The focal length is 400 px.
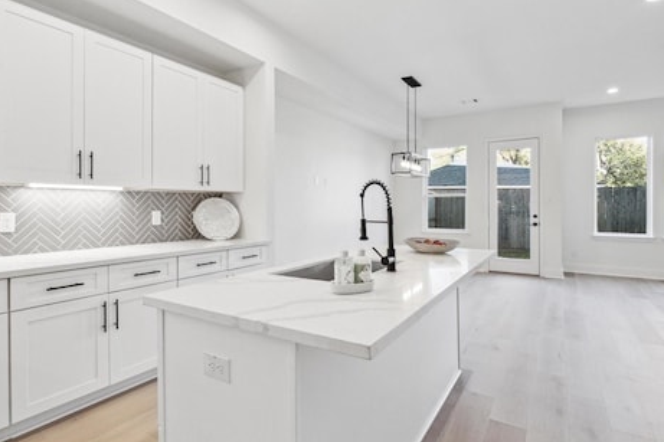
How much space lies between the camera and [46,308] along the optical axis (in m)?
2.03

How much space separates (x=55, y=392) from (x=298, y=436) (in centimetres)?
174

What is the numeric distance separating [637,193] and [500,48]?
4.08m

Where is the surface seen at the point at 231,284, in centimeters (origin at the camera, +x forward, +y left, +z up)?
(163, 43, -27)

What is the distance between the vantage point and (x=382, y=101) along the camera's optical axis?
5882mm

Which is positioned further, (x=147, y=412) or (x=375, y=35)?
(x=375, y=35)

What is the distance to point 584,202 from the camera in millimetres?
6932

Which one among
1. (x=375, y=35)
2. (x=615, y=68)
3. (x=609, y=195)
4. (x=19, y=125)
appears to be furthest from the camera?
(x=609, y=195)

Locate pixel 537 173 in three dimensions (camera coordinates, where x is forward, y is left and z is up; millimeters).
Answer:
(6710, -3334, 778)

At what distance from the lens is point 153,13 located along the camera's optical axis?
2.59 m

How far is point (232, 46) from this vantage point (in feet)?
10.3

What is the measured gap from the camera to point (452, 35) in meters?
3.95

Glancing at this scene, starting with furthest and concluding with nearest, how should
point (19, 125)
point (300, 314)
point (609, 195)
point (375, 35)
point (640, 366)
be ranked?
1. point (609, 195)
2. point (375, 35)
3. point (640, 366)
4. point (19, 125)
5. point (300, 314)

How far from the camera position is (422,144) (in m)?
7.71

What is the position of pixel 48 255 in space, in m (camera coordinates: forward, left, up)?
(2.40, 1.81, -0.22)

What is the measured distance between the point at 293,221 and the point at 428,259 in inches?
111

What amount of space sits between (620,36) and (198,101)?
411cm

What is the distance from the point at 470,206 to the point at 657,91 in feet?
9.82

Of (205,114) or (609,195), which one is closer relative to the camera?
(205,114)

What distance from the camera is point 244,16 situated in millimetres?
3256

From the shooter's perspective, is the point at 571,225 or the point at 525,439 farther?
the point at 571,225

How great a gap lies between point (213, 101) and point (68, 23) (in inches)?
47.2

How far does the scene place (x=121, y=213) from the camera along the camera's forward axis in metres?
2.98
